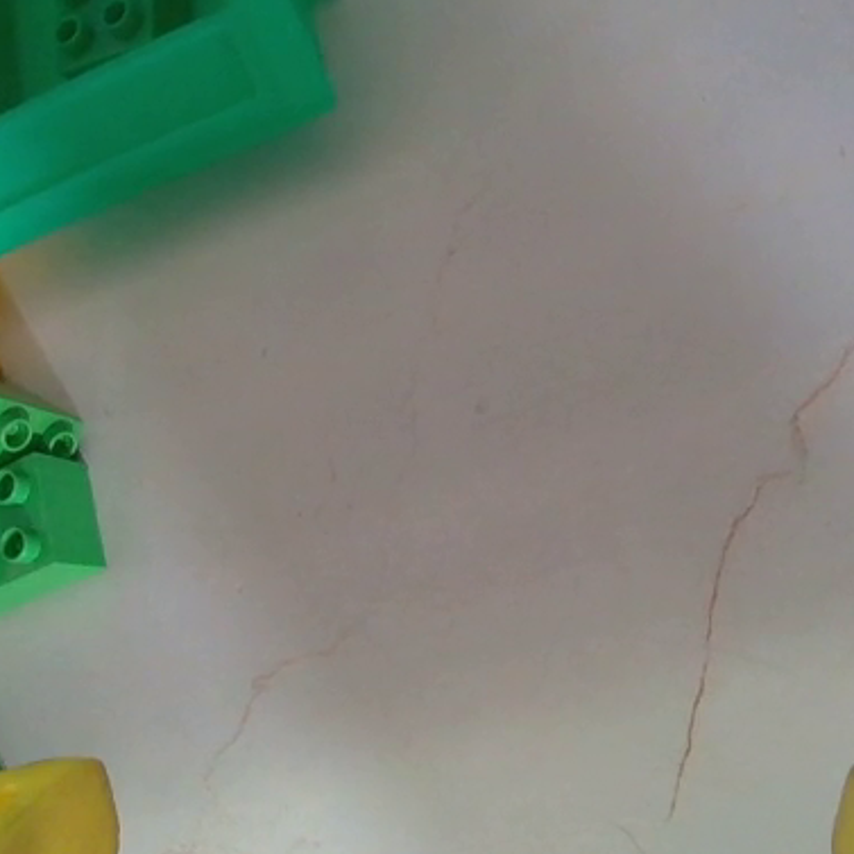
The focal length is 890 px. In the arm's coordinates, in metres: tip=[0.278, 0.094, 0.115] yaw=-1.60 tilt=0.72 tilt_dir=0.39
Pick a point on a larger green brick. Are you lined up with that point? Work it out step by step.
Larger green brick: pixel (12, 535)
Where the gripper would land, going straight down: (637, 730)
Offset right in the image ~ -0.154 m
Offset up in the image ~ 0.044 m
Image right, in the arm's axes = (cos(yaw), sin(yaw)) = (cos(-1.60), sin(-1.60)) = (-0.029, -1.000)
Image up, in the arm's axes = (-sin(yaw), cos(yaw)) = (1.000, -0.029)
Move = offset right * image right + offset up * image up = -0.154 * (-0.029, -1.000) + 0.044 * (1.000, -0.029) = (0.048, 0.153) m
Target = tip + move = (0.278, 0.094) + (0.048, 0.153) = (0.326, 0.247) m
Distance to move = sqrt(0.048**2 + 0.153**2) = 0.160 m
Lined up (within 0.02 m)? 0.160 >= 0.02, so no
